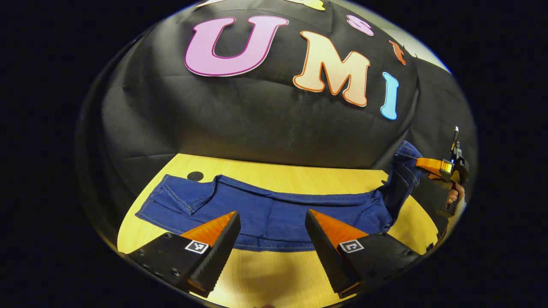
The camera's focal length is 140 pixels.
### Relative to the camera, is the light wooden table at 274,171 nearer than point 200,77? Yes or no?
No.

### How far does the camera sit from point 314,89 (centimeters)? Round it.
38 cm.

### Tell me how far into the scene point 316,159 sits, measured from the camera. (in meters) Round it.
0.54 m.

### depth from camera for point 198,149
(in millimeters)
465 mm.

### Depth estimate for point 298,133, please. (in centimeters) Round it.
47 cm.

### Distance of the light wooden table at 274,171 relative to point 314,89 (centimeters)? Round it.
36 cm.

